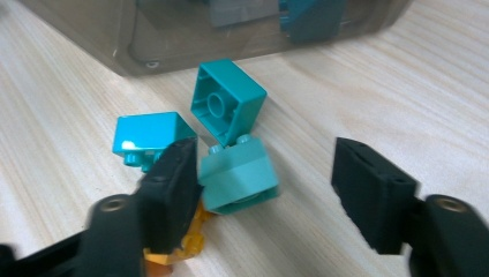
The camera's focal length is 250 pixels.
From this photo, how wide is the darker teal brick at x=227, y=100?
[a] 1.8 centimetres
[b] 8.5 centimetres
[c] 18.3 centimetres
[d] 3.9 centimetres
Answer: d
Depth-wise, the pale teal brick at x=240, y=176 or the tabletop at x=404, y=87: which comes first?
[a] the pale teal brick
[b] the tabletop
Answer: a
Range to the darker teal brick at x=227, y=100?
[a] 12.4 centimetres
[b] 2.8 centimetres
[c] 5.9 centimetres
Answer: a
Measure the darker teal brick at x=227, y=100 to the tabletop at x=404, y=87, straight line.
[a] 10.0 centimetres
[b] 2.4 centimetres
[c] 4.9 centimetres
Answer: a
